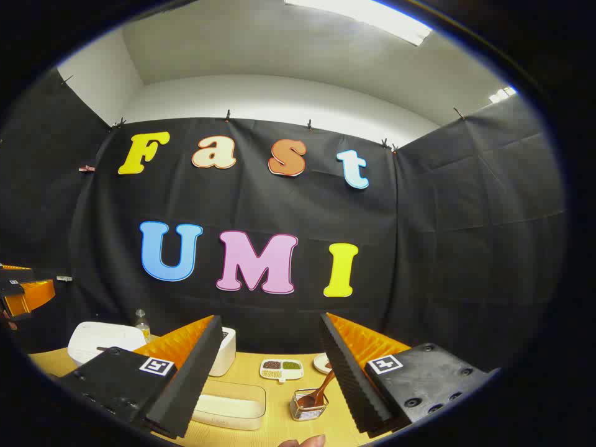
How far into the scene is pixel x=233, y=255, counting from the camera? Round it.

34 inches

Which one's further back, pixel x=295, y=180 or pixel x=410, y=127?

pixel x=410, y=127

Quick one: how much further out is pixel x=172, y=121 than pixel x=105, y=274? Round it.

11 inches

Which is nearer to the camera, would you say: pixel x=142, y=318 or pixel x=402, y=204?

pixel x=142, y=318

